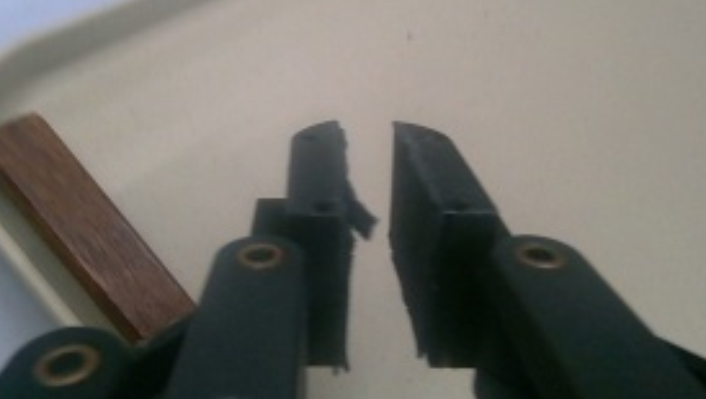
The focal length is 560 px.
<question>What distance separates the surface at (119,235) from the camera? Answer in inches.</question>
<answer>Its depth is about 4 inches.</answer>
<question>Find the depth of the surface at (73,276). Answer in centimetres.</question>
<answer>Depth: 11 centimetres.</answer>
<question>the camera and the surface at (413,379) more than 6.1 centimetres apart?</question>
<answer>yep</answer>
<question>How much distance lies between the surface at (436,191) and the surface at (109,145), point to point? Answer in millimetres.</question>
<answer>Close to 93 millimetres.</answer>
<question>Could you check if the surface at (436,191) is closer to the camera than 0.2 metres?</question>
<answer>yep</answer>
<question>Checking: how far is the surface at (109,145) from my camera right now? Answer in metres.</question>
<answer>That's 0.14 metres.</answer>
